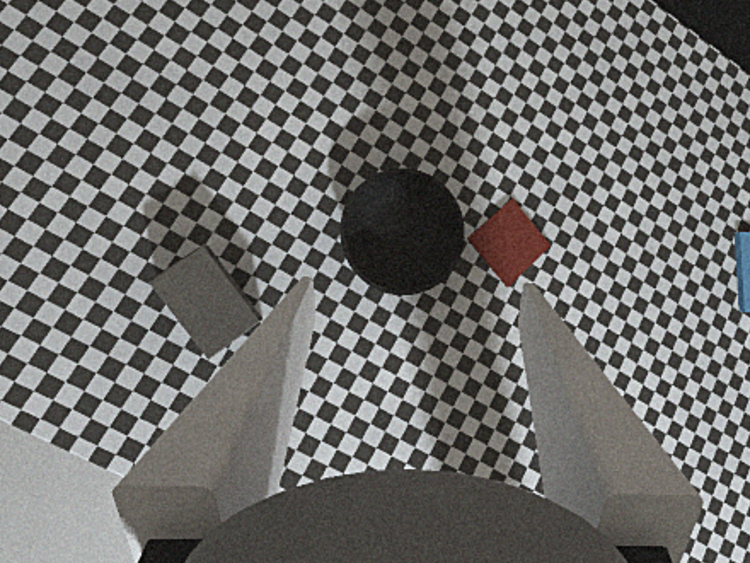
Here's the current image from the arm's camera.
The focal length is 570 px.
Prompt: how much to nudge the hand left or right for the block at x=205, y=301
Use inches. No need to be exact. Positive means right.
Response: -5

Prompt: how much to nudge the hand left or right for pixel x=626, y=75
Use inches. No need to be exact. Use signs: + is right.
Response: 7

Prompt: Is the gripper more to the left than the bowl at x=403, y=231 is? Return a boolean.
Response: False

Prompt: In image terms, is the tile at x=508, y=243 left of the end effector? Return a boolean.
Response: False

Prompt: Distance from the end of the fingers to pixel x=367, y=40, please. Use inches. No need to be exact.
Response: 12

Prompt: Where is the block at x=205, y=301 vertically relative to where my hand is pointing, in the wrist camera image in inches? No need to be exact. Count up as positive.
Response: -4

